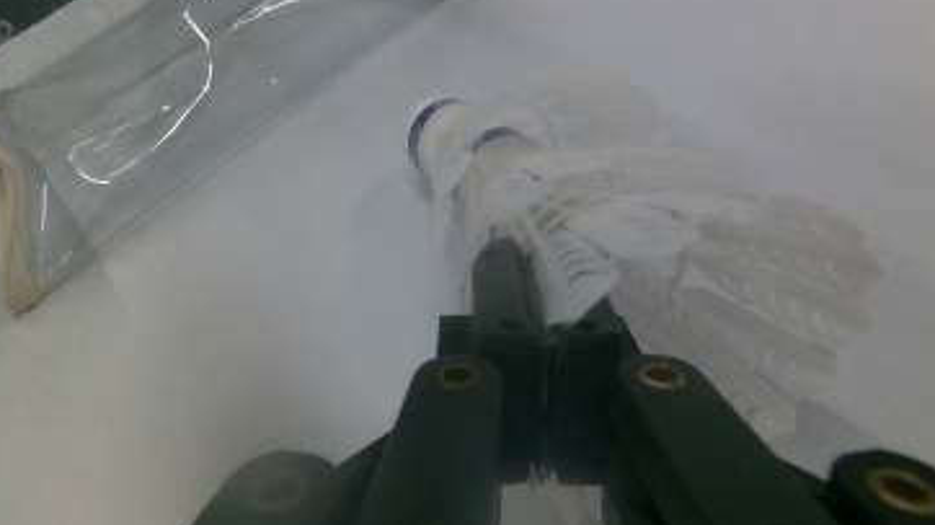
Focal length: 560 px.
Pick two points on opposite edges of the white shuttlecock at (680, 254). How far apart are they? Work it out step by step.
Real size ≈ 12.2 cm
Endpoints: (422, 106), (841, 346)
Size in the image = √((841 - 422)² + (346 - 106)²) = 483 px
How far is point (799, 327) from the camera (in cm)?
10.2
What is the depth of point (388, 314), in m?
0.162
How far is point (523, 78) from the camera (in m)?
0.200
